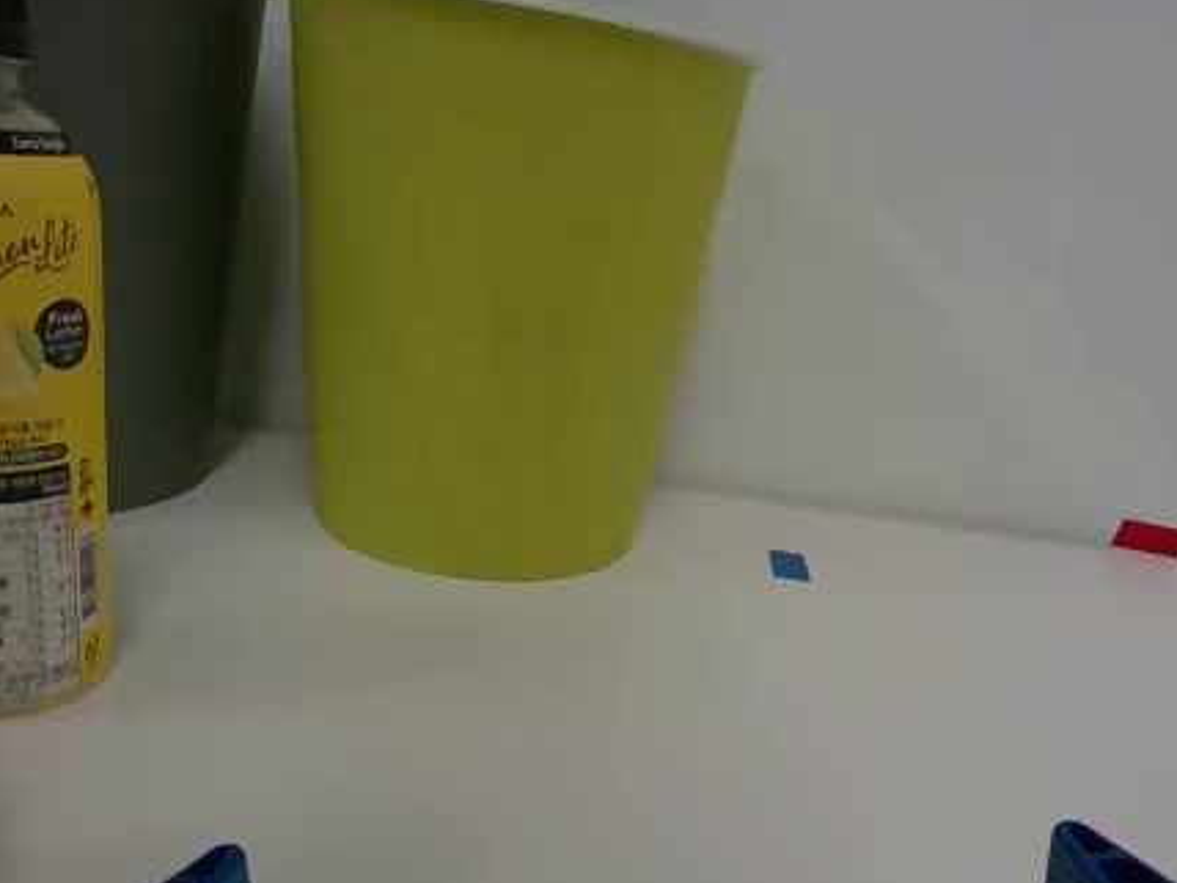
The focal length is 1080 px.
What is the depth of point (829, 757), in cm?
38.1
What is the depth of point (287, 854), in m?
0.289
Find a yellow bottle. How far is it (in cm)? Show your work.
Location: (42, 430)
Opposite edges: (52, 122), (52, 705)
Size in the image = 705 - 122 = 583 px
Real size ≈ 17.0 cm
Distance = focal length × real size / size in the image = 1080 × 17.0 / 583 = 31.5 cm
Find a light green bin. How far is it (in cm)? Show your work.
Location: (504, 273)
Opposite edges: (422, 571), (525, 6)
Size in the image = √((525 - 422)² + (571 - 6)²) = 574 px
Real size ≈ 22.8 cm
Distance = focal length × real size / size in the image = 1080 × 22.8 / 574 = 42.9 cm
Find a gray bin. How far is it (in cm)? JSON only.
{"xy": [125, 196], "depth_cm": 42.8}
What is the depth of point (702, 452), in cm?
63.5
